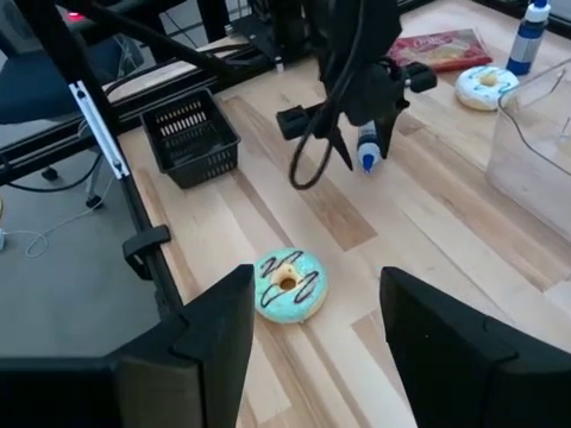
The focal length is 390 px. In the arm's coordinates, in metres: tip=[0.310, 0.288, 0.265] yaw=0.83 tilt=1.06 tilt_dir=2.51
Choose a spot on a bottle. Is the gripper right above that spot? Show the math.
Bottle: at (369, 155)
Going straight down, the gripper lands: below the image
Gap right in the image: about 0.053 m
Gap up in the image: about 0.323 m
Image right, in the arm's axes = (cos(yaw), sin(yaw)) = (cos(0.83), sin(0.83)) = (0.675, 0.738)
Image up, in the arm's axes = (-sin(yaw), cos(yaw)) = (-0.738, 0.675)
Move = gap right * image right + gap up * image up = 0.053 * (0.675, 0.738) + 0.323 * (-0.738, 0.675) = (-0.203, 0.257) m
Target = tip + move = (0.310, 0.288) + (-0.203, 0.257) = (0.107, 0.545) m
Length of the move = sqrt((-0.203)^2 + 0.257^2) = 0.328 m
Lined up (within 0.02 m)? 0.328 >= 0.02, so no
